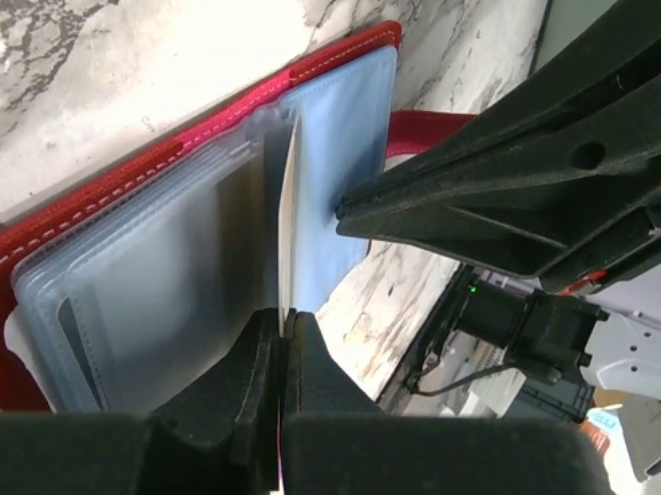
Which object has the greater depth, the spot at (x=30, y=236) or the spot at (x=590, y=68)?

Seen from the camera, of the spot at (x=30, y=236) and the spot at (x=590, y=68) the further one is the spot at (x=590, y=68).

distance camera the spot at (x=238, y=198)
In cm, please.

From where the picture was taken, the spot at (x=238, y=198) is about 13.3 cm away.

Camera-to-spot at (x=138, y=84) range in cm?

Measured from the camera, the spot at (x=138, y=84) is 10.0 cm away.

